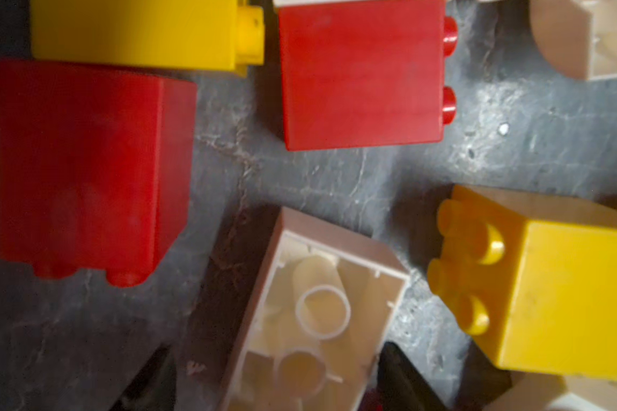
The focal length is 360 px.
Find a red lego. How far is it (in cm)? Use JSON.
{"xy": [93, 127], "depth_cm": 7.0}
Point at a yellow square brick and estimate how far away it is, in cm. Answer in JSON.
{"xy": [565, 284], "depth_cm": 7.5}
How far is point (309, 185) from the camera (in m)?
0.104
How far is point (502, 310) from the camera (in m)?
0.078
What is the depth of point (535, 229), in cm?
7.4
